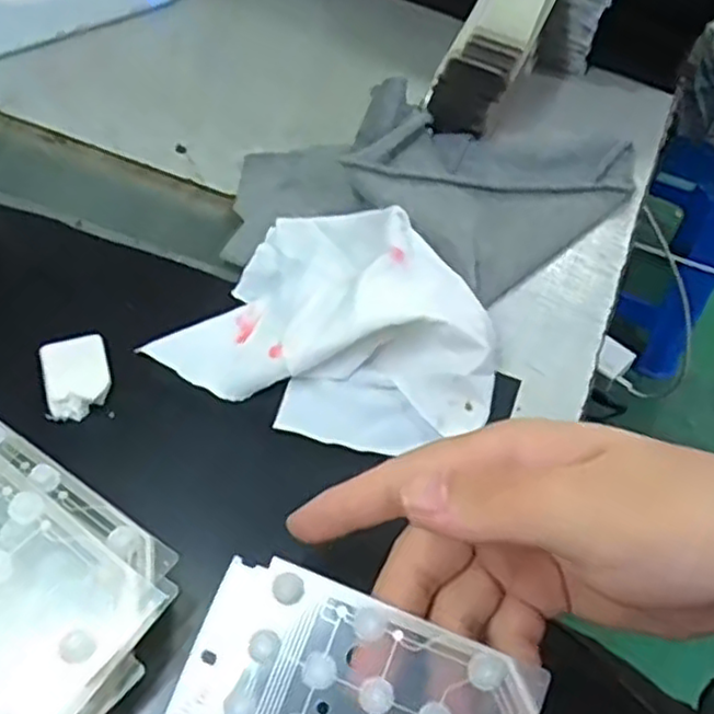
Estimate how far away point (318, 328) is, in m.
0.309
